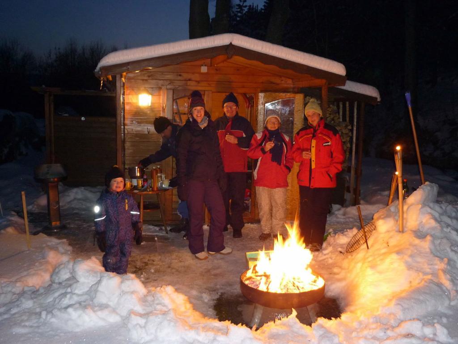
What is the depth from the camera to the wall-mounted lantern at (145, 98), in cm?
719.9
